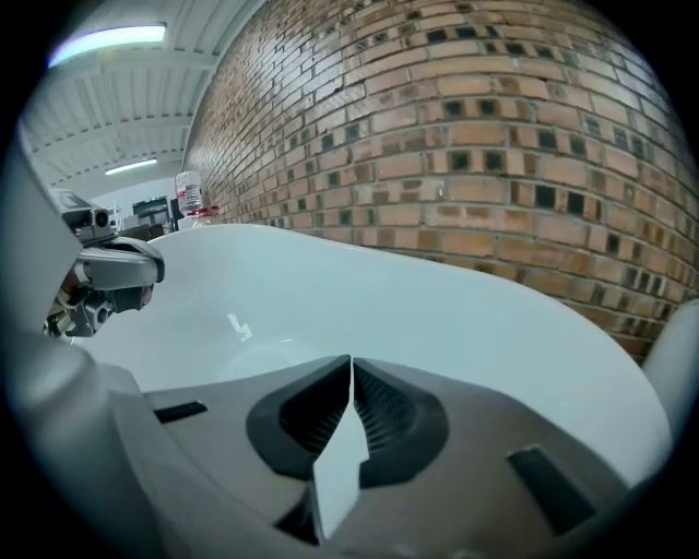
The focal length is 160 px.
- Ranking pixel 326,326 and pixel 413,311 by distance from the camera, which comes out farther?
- Pixel 326,326
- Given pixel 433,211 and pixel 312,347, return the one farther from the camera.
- Pixel 312,347
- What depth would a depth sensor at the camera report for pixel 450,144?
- 25.4 centimeters
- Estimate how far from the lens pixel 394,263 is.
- 38.1 centimeters
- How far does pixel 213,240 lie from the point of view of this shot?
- 60.0 centimeters
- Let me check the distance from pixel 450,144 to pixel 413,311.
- 37.8 centimeters
